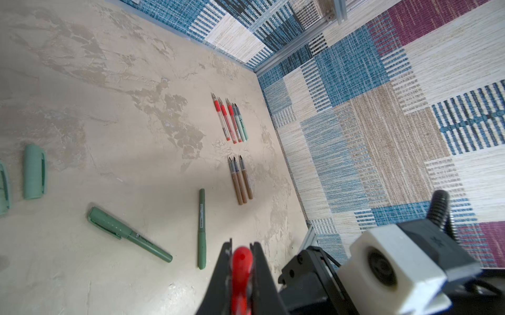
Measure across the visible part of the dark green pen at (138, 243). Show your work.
Actual size ≈ 13.4 cm
Edge pixels: (89, 212), (169, 262)
Apparent size = √((169 - 89)² + (262 - 212)²) = 94 px
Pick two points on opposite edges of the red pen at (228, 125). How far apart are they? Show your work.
Actual size ≈ 13.5 cm
Edge pixels: (219, 98), (234, 143)
Apparent size = √((234 - 219)² + (143 - 98)²) = 47 px
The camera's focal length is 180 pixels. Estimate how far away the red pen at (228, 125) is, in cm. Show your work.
Distance from the camera = focal length × actual size / apparent size = 180 × 13.5 / 47 = 51.7 cm
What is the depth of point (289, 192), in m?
0.736
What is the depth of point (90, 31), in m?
0.304
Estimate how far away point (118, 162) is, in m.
0.277
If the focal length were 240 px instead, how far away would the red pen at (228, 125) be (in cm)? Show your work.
Distance from the camera = focal length × actual size / apparent size = 240 × 13.5 / 47 = 68.9 cm
